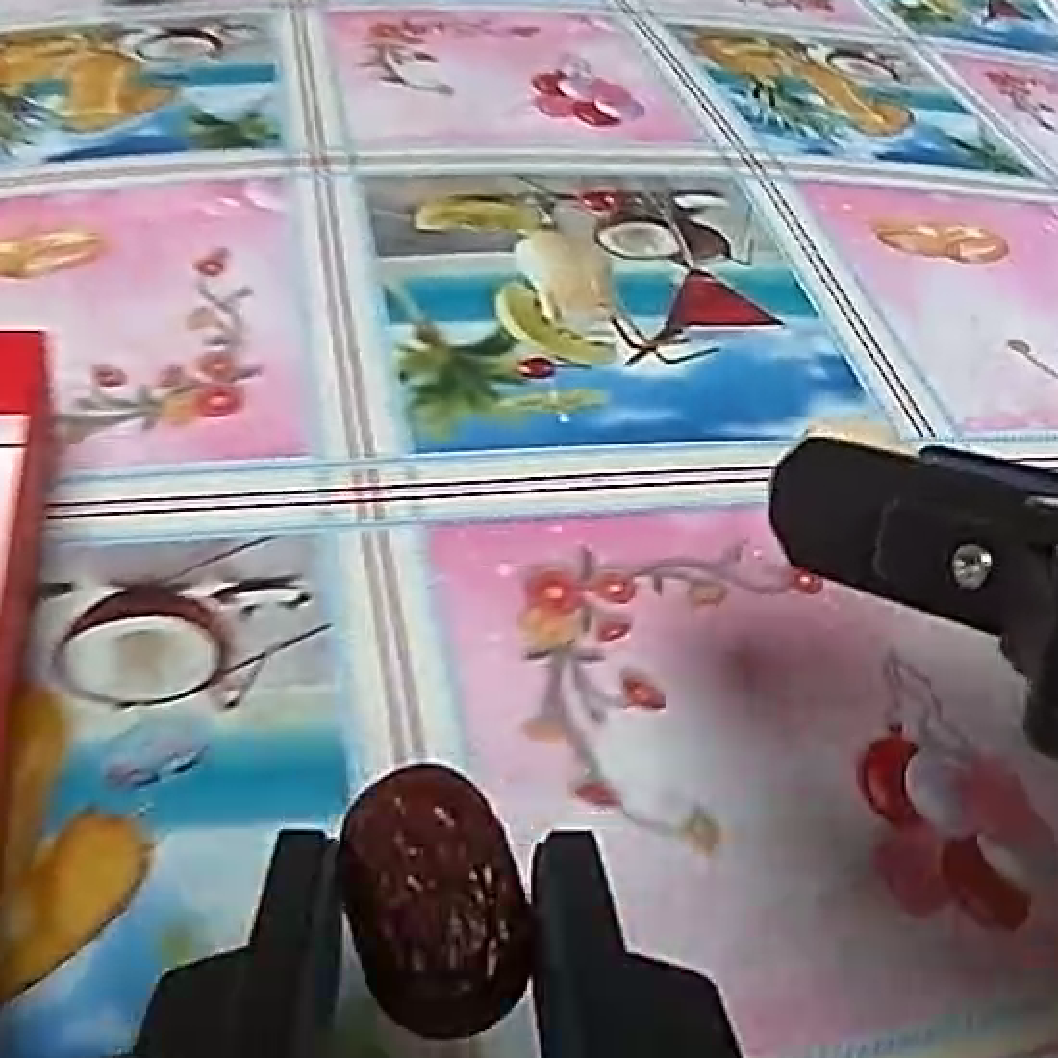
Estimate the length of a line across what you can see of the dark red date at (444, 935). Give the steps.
Actual size ≈ 2.9 cm
Endpoints: (390, 772), (477, 1033)
Apparent size = √((477 − 390)² + (1033 − 772)²) = 275 px
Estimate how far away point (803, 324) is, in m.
0.315
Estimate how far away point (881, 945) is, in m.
0.186
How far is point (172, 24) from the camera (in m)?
0.437
